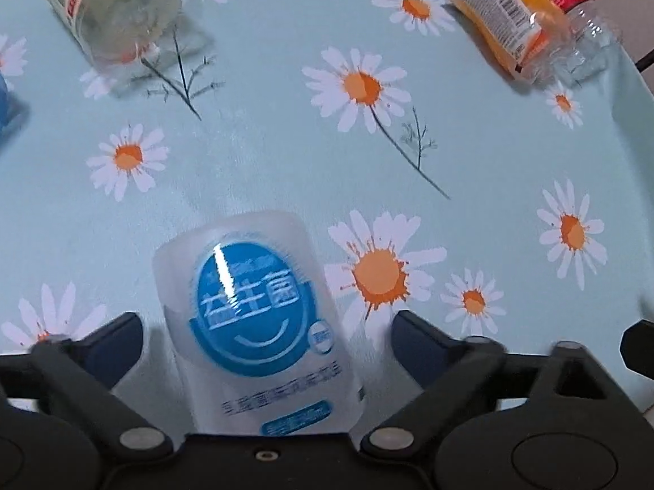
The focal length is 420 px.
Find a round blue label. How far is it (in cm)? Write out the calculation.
Position in the image: (255, 318)
Edges: (242, 375), (267, 248)
Size in the image = sqrt((267 - 242)**2 + (375 - 248)**2) = 129 px
True size ~ 3.8 cm
Distance from the camera = focal length * true size / size in the image = 420 * 3.8 / 129 = 12.4 cm
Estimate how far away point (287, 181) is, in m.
0.199
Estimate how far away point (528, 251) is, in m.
0.200
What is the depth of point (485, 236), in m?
0.200
